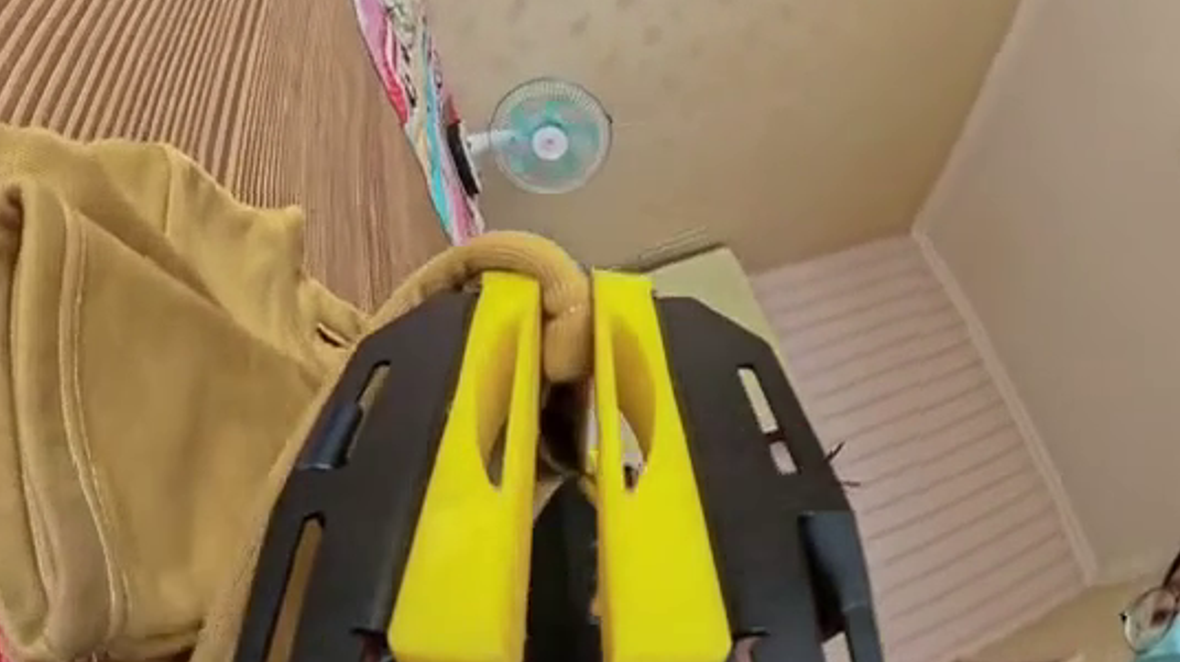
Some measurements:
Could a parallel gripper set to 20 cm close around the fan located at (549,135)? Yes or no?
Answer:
no
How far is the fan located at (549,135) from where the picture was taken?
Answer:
approximately 209 cm
